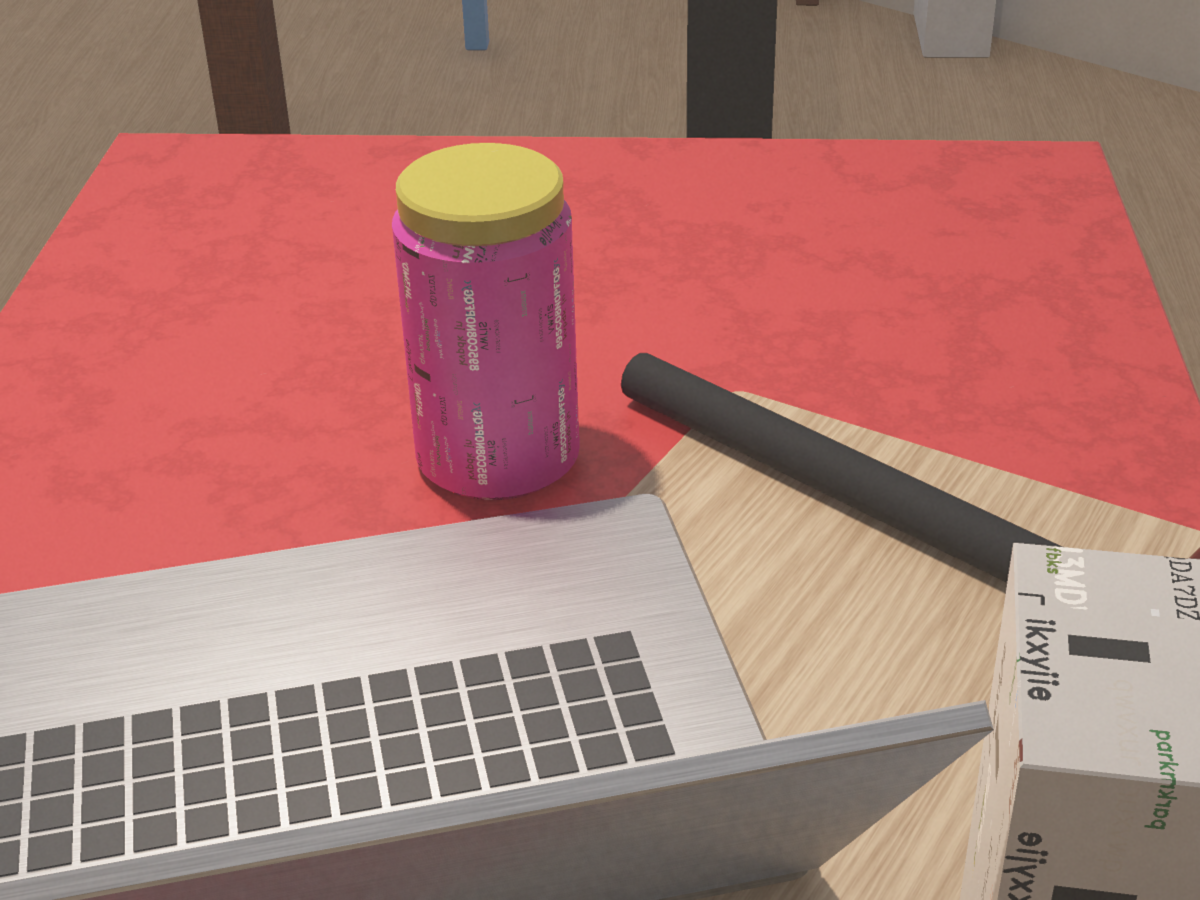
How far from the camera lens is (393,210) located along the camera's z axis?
1.071 metres

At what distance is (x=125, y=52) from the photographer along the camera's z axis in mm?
3689

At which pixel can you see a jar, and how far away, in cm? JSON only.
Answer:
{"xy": [488, 318], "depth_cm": 76.3}

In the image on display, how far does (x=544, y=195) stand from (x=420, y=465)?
158 millimetres

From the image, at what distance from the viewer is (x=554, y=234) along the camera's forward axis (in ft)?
2.497

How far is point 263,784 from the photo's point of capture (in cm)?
66.3

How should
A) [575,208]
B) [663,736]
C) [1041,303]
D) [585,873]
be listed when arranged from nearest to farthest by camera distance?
1. [585,873]
2. [663,736]
3. [1041,303]
4. [575,208]

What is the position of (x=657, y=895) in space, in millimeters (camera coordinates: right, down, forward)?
(20, 157, 612)

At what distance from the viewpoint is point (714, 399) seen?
850 mm

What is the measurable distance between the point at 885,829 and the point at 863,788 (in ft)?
0.589

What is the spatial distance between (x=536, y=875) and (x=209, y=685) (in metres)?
0.245

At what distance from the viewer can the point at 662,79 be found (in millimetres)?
3517

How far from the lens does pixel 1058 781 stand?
0.445m

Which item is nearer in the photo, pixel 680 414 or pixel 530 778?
pixel 530 778

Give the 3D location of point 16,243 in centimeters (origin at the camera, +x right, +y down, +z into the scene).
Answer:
(-101.2, -35.8, 301.0)

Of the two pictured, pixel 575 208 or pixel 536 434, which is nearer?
pixel 536 434

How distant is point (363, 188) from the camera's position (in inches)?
43.13

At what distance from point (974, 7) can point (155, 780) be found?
3156mm
